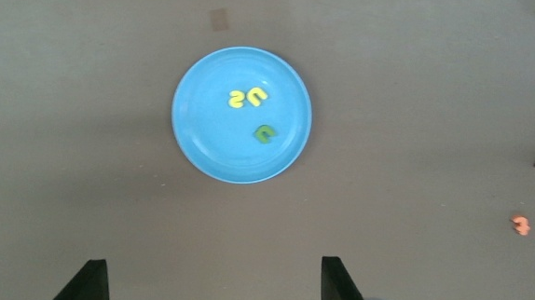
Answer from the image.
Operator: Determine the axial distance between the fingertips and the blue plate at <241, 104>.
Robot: about 36.9cm
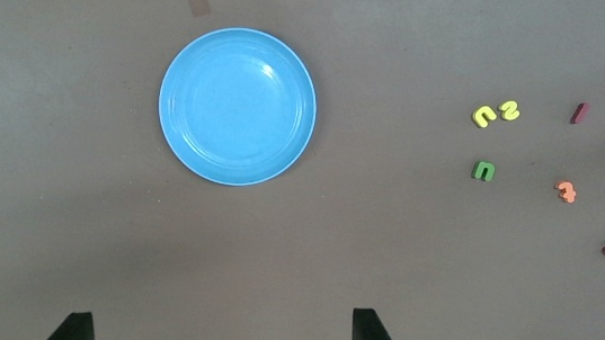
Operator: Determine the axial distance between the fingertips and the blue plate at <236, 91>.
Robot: about 40.8cm
